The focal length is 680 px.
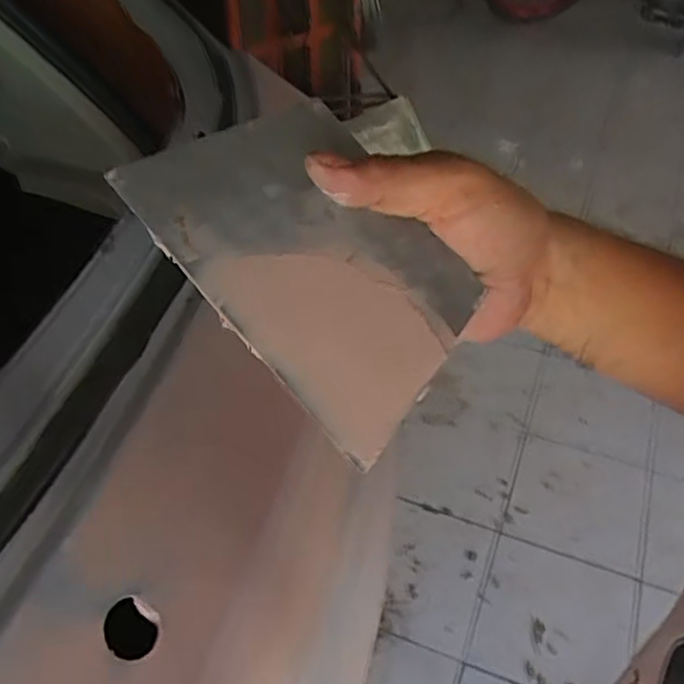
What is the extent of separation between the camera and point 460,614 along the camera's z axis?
4.481ft

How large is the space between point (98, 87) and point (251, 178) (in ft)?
1.338

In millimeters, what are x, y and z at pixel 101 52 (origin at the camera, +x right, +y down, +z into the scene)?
(-202, -244, 572)

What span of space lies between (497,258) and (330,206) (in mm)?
77

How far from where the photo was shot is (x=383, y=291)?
0.278 m

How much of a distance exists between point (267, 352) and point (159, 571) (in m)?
0.143

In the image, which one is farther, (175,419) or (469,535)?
(469,535)

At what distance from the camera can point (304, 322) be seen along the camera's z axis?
266 mm

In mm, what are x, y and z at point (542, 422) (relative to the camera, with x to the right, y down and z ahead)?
(489, 197, 1661)

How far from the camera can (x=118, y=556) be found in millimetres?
316

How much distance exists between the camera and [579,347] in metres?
0.349

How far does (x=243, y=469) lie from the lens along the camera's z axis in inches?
15.14

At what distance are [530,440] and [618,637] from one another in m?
0.472

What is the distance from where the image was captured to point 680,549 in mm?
1446

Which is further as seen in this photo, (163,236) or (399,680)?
(399,680)

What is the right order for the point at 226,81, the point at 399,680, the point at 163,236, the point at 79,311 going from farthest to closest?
1. the point at 399,680
2. the point at 226,81
3. the point at 79,311
4. the point at 163,236

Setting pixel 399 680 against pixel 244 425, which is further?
pixel 399 680

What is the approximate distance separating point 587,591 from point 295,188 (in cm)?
137.3

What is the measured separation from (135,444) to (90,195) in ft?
1.266

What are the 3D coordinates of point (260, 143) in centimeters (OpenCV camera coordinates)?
(-3.3, -8.1, 27.9)

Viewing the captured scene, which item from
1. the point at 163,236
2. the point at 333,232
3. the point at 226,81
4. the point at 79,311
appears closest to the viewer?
the point at 163,236

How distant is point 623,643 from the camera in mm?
1321

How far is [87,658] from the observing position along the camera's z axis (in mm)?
287
